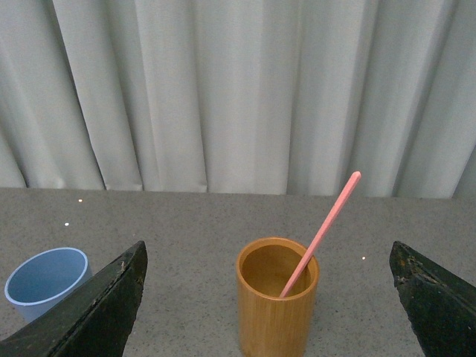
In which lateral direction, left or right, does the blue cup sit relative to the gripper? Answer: For the blue cup, it's left.
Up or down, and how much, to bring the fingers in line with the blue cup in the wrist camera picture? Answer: That's 21 cm down, gripper frame.
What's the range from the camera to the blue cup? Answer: 36 cm from the camera.
